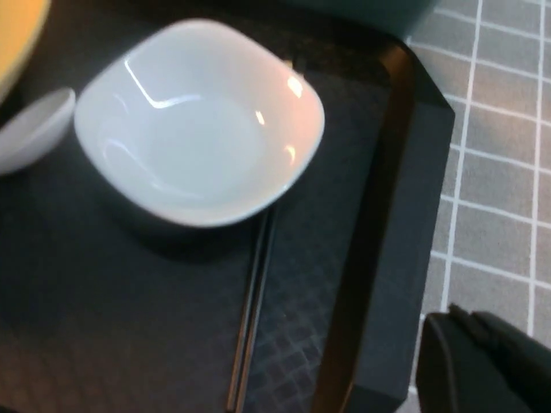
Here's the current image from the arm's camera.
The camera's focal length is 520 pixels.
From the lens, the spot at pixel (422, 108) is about thirty-three centimetres away.
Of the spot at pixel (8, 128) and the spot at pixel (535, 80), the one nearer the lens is the spot at pixel (8, 128).
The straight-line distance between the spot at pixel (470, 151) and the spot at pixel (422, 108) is five centimetres.
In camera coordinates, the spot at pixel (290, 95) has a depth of thirty-two centimetres.
